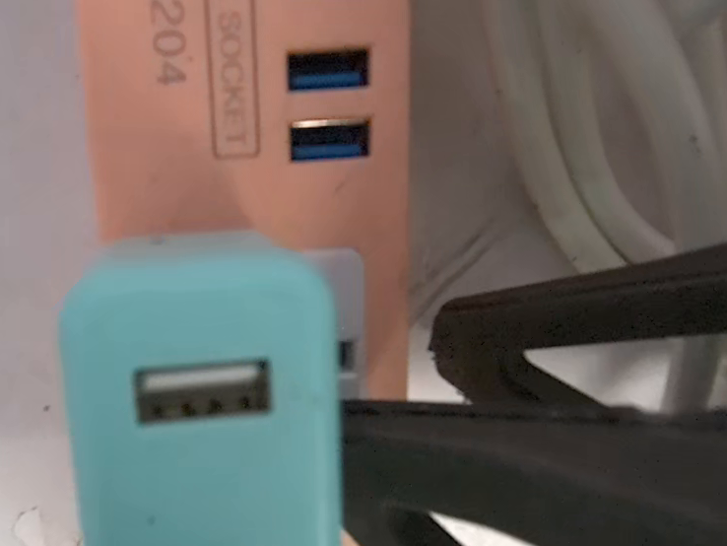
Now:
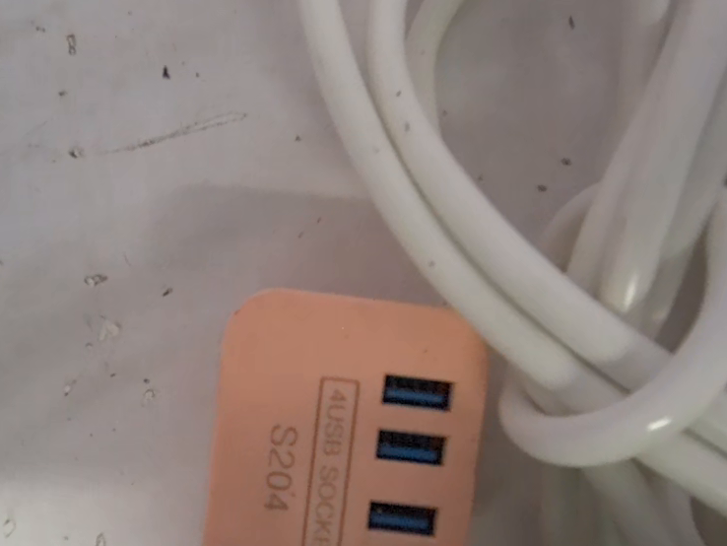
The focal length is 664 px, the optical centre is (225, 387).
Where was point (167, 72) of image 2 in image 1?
out of view
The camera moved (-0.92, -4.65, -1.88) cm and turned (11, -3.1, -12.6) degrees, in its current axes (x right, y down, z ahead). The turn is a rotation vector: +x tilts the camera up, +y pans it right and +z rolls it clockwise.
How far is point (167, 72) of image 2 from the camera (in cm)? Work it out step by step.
Same point in image 1: out of view, so can't triangulate
Depth: about 14.6 cm
